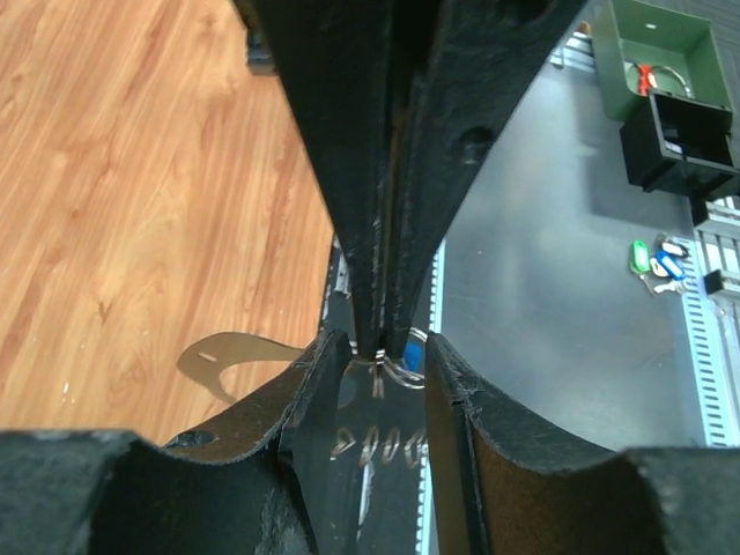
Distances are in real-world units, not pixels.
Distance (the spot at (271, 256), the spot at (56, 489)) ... 515 millimetres
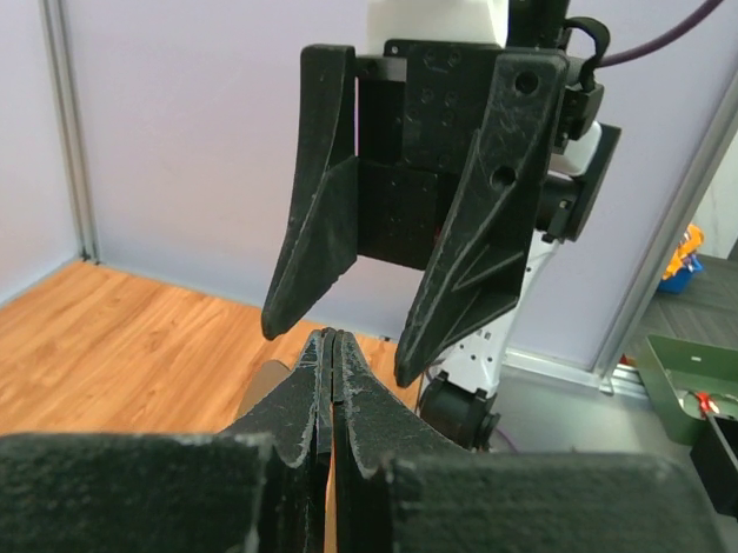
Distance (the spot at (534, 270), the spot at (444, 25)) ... 401 millimetres
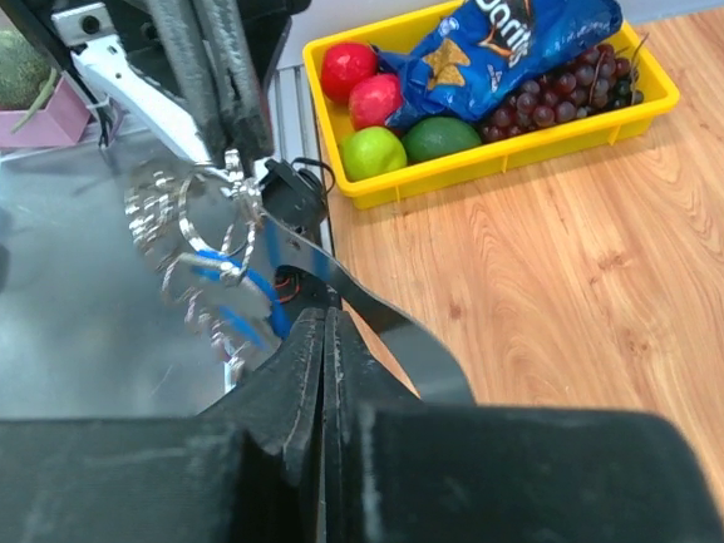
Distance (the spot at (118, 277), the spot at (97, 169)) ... 184 millimetres
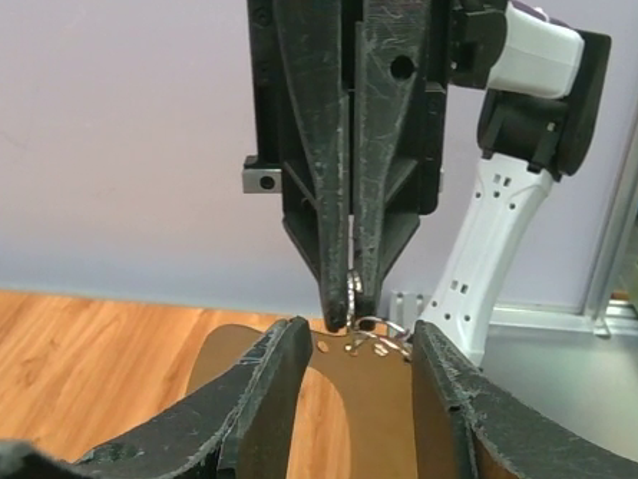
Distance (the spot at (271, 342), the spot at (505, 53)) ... 355 millimetres
